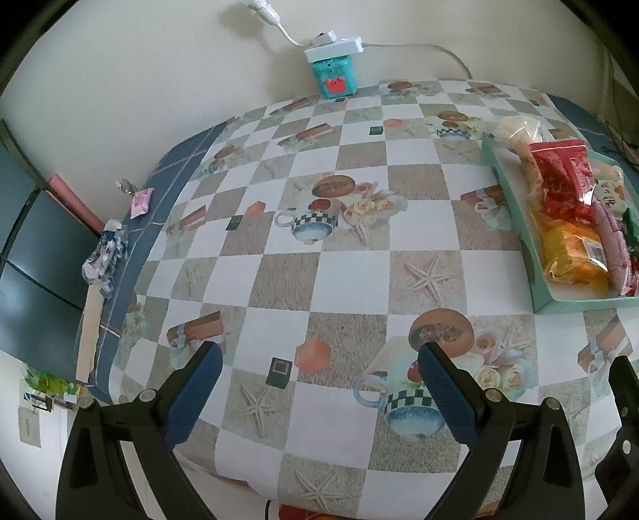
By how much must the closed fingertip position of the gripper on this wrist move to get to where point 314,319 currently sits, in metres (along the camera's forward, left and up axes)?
(0.078, 0.004, -0.003)

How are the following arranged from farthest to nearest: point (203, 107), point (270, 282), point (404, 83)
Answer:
1. point (203, 107)
2. point (404, 83)
3. point (270, 282)

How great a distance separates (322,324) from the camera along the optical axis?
204 millimetres

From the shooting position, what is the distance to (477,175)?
22.4cm

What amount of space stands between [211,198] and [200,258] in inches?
4.83

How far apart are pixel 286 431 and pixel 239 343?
0.094m

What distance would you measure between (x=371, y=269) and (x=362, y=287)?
1.9 centimetres

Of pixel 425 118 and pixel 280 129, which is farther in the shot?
pixel 280 129

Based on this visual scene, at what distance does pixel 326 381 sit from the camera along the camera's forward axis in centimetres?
18.0

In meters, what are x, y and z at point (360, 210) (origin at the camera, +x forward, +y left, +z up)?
(0.249, -0.044, 0.068)

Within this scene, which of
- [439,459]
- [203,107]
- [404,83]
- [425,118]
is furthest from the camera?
[203,107]

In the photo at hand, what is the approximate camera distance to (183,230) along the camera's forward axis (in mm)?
345

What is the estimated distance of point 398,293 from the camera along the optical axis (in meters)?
0.196

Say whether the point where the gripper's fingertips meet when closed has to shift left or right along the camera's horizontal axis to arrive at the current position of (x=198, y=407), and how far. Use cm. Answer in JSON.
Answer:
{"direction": "left", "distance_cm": 4.6}

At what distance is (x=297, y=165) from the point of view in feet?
1.064

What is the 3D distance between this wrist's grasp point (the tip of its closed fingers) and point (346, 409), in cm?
7.7

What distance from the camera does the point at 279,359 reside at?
0.200 metres

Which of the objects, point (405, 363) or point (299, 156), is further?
point (299, 156)

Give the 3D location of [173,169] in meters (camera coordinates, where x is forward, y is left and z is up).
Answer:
(0.512, 0.376, 0.273)

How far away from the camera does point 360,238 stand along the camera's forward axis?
0.234 metres

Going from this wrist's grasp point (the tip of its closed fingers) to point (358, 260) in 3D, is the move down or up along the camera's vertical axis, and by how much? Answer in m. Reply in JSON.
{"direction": "up", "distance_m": 0.048}

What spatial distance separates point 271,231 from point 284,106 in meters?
0.387

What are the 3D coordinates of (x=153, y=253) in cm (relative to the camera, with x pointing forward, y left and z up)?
(34.8, 27.9, 3.7)

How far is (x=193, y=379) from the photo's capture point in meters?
0.077

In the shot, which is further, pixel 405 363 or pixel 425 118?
pixel 425 118

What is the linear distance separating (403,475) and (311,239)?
23.2 centimetres
